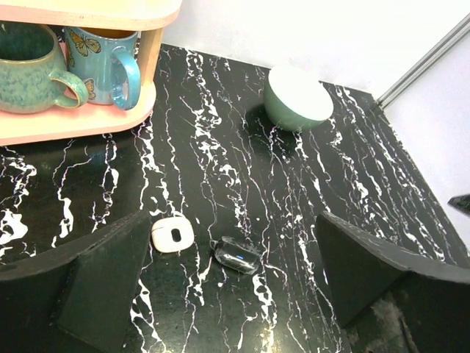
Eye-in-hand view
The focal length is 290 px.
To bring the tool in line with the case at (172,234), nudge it left.
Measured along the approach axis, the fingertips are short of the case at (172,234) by 10.1 cm.
